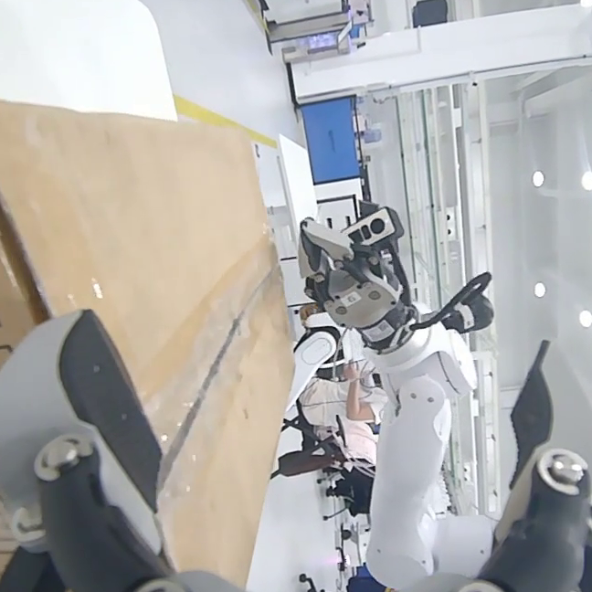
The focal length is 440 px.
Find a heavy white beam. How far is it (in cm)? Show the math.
Position in the image: (512, 43)
Edge pixels: (479, 18), (490, 77)
Size in the image = √((490 - 479)² + (77 - 18)²) = 60 px
True size ≈ 59.9 cm
Depth = focal length · true size / size in the image = 440 · 59.9 / 60 = 439.3 cm
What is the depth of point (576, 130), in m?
4.870
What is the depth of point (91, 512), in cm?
7.0
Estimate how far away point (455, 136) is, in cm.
593.6
